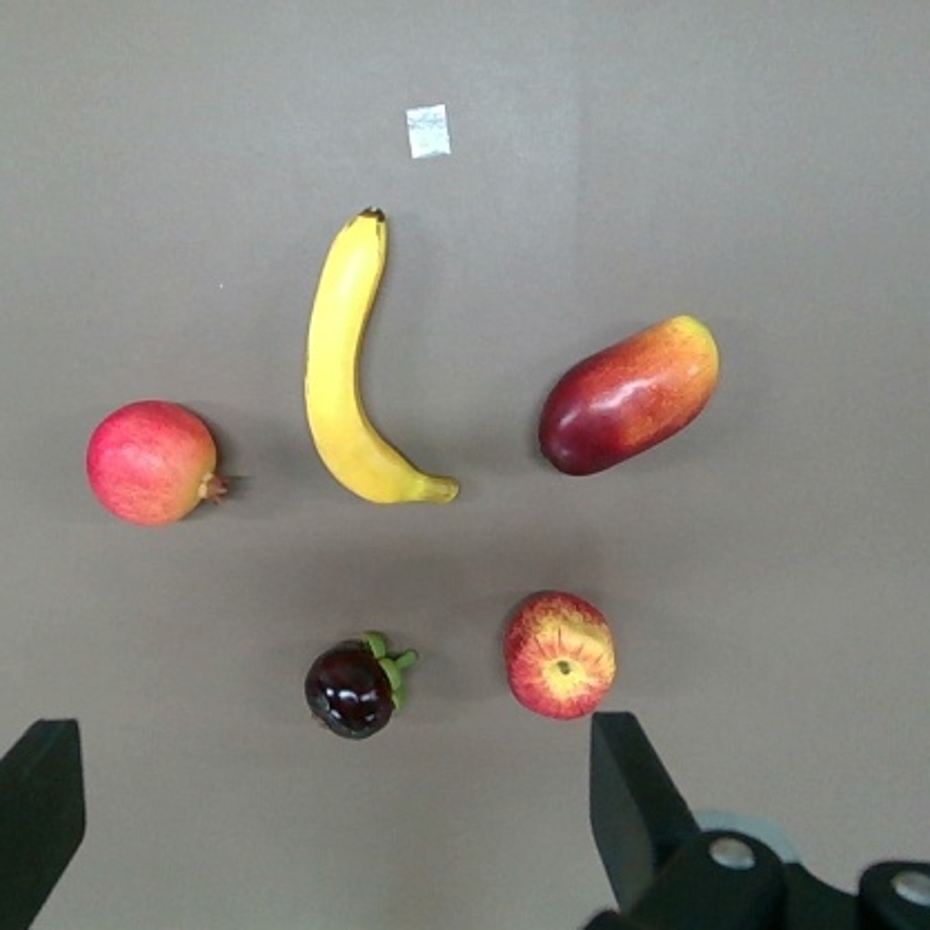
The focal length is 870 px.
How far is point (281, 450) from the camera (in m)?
0.574
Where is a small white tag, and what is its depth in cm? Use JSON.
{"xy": [426, 121], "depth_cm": 52.9}
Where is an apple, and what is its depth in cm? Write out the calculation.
Pixel: (559, 655)
Edges: (548, 590), (569, 717)
Size in pixels = √((569 − 548)² + (717 − 590)²) = 129 px
True size ≈ 7.7 cm
Depth = focal length × true size / size in pixels = 870 × 7.7 / 129 = 51.9 cm
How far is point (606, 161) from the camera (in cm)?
52.8
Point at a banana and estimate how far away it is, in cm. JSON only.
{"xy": [368, 466], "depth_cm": 54.1}
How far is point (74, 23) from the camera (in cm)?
53.0
